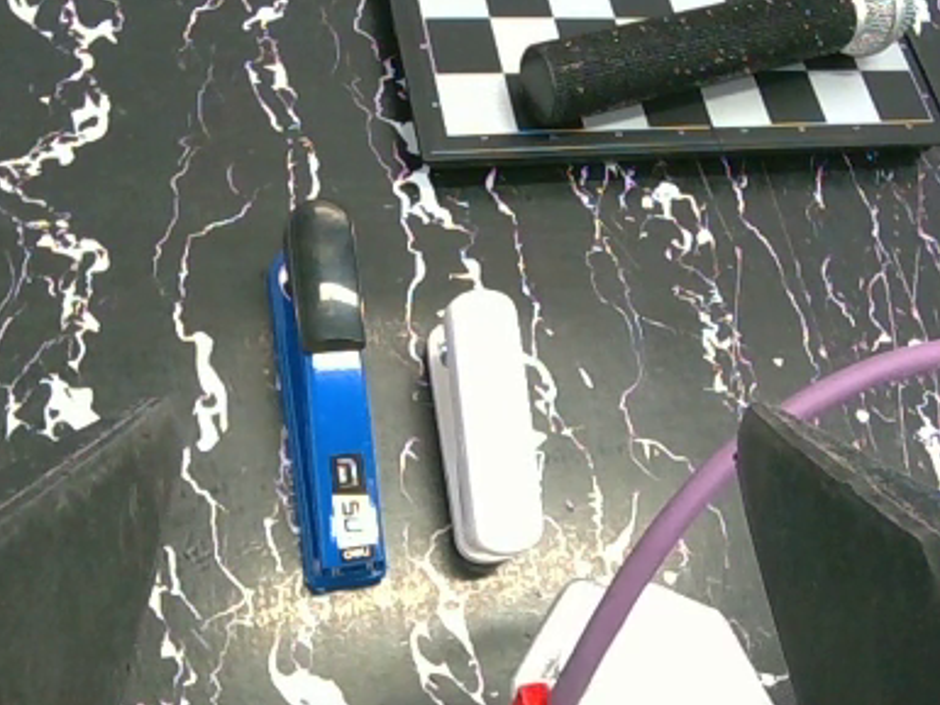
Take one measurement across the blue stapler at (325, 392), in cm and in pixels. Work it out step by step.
Real size ≈ 15.3 cm
Edges: (305, 204), (346, 590)
Apparent size = sqrt((346 - 305)^2 + (590 - 204)^2) = 388 px
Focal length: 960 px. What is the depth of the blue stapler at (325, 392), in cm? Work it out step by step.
Distance from the camera = focal length * real size / apparent size = 960 * 15.3 / 388 = 37.9 cm
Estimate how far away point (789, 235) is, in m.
0.506
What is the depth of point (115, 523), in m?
0.124
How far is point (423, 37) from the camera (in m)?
0.481
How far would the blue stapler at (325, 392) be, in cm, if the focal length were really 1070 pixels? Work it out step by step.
Distance from the camera = focal length * real size / apparent size = 1070 * 15.3 / 388 = 42.2 cm
